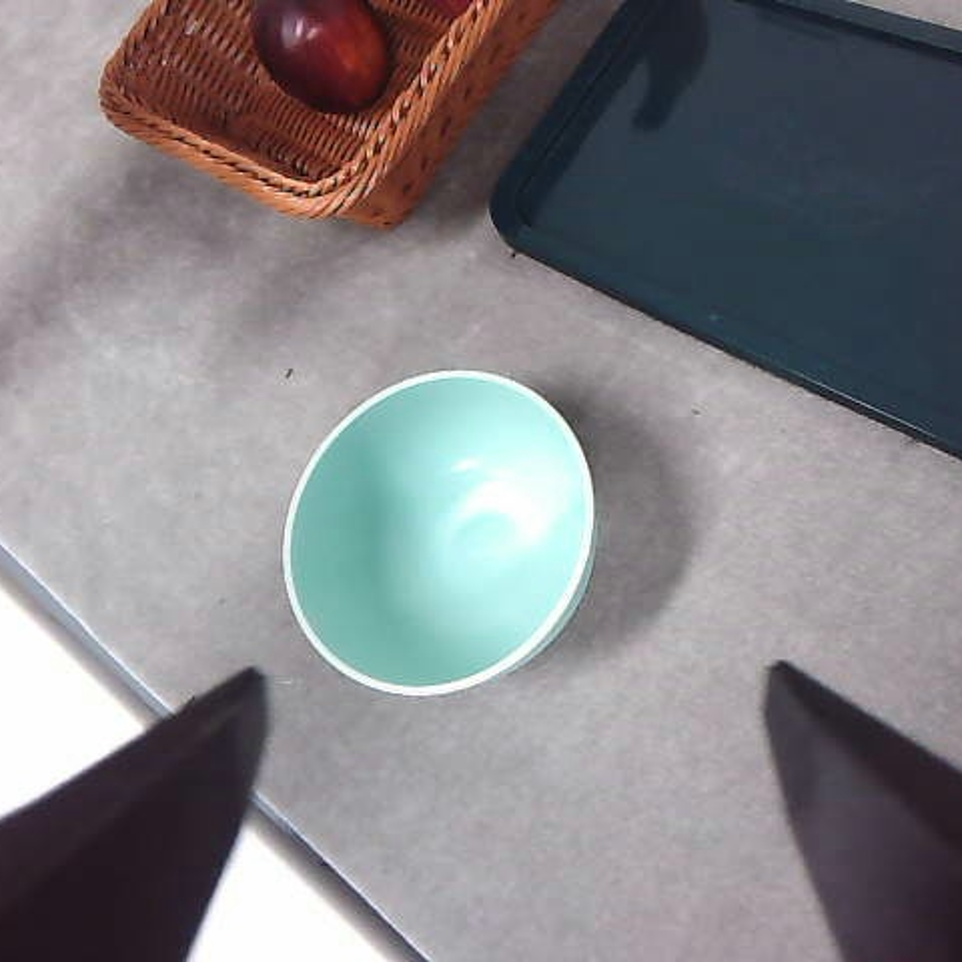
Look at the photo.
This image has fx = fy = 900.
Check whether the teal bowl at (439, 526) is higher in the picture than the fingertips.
Yes.
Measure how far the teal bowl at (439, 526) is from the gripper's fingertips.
About 0.258 meters.
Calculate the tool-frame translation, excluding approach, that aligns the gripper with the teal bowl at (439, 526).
Left 0.032 meters; down 0.084 meters.
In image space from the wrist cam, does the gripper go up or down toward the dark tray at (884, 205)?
Up.
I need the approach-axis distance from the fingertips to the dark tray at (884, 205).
About 0.271 meters.
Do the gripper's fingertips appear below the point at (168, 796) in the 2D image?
No.
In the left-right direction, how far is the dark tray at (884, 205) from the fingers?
Right 0.147 meters.
